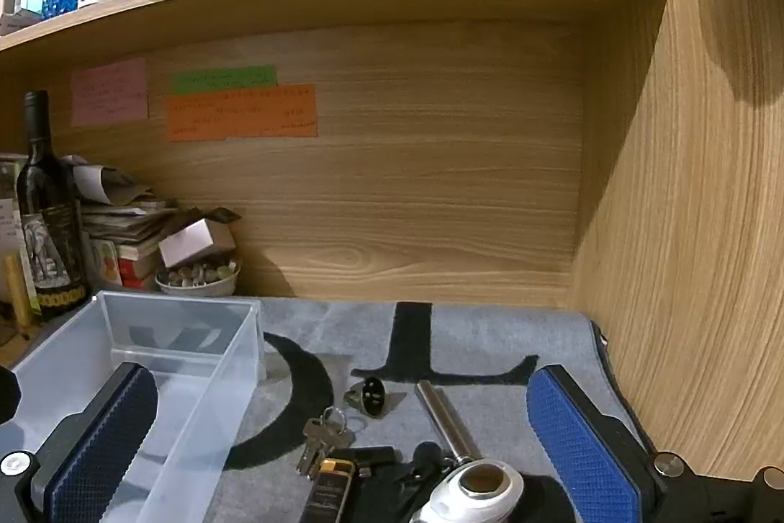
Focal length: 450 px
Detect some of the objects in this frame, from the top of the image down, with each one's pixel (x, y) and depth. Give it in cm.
orange paper note: [115, 93]; 54.5 cm
orange paper note: [286, 110]; 51.3 cm
dark wine bottle: [47, 207]; 40.7 cm
silver metal tube: [452, 433]; 29.5 cm
metal key: [322, 438]; 31.0 cm

